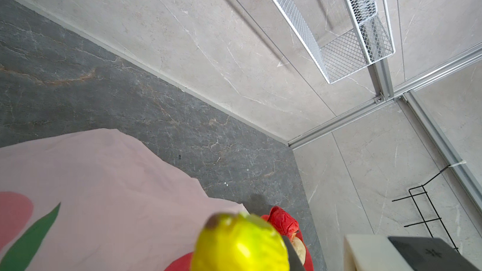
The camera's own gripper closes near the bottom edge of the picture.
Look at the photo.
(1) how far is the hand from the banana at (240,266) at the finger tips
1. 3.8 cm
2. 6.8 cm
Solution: 1.
